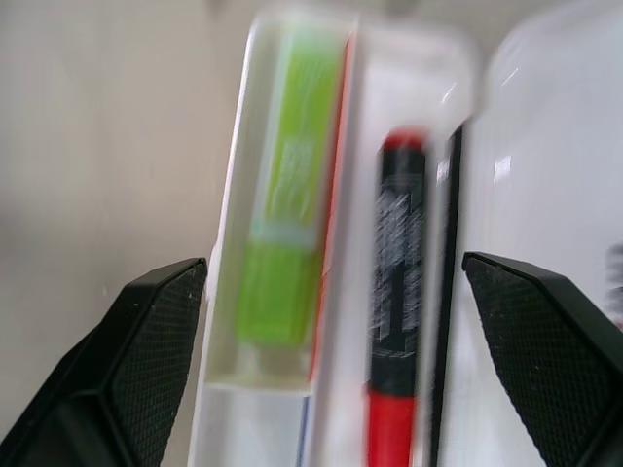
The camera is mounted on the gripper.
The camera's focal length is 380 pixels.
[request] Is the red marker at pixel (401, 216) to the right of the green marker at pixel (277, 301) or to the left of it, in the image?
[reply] Right
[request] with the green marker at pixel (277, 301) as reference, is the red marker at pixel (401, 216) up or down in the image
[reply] Up
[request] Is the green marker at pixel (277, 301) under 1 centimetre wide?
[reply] No
